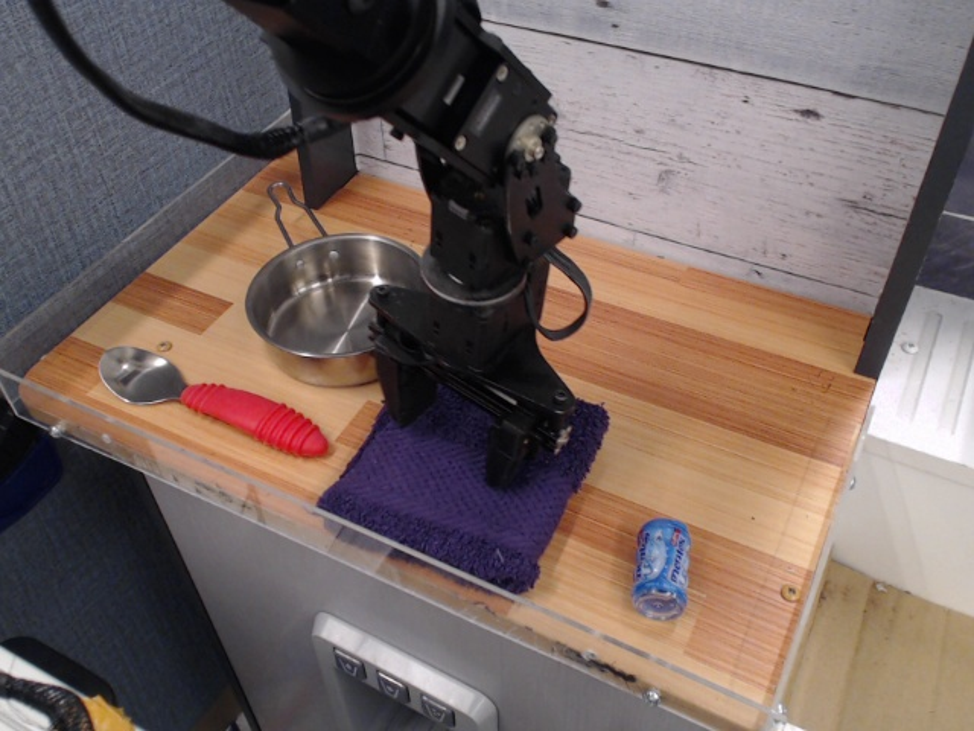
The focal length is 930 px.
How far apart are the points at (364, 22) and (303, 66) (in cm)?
2.4
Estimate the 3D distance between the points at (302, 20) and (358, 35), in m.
0.014
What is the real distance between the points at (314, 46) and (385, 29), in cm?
1.7
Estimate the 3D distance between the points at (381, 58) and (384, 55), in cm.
0.1
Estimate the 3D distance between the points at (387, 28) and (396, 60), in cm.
0.7
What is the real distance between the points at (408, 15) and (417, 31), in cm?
0.4
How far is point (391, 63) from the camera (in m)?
0.214
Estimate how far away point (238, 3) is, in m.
0.202
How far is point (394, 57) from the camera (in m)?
0.213
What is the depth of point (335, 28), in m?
0.198
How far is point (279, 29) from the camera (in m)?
0.212
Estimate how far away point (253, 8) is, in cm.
20.1
